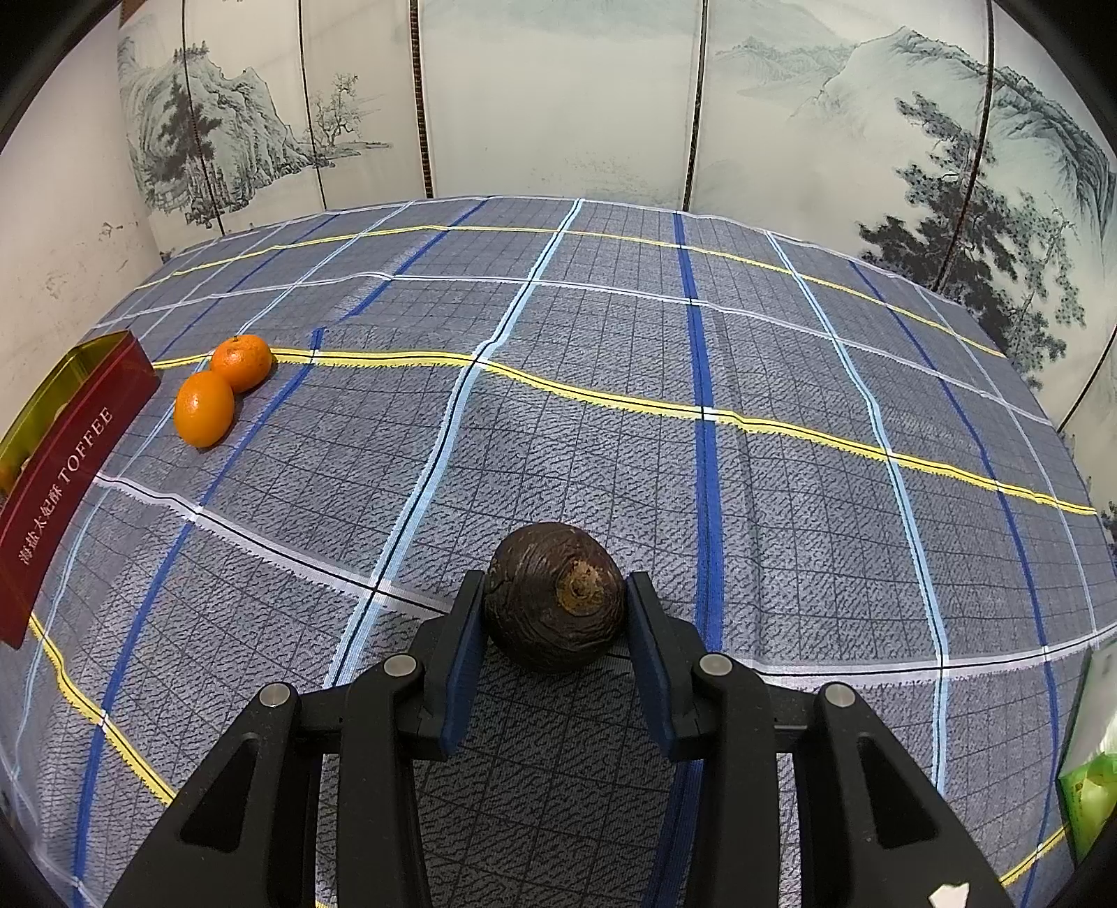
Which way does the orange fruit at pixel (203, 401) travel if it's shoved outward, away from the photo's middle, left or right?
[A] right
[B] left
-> B
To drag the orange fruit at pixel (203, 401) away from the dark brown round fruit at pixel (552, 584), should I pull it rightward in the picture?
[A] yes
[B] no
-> B
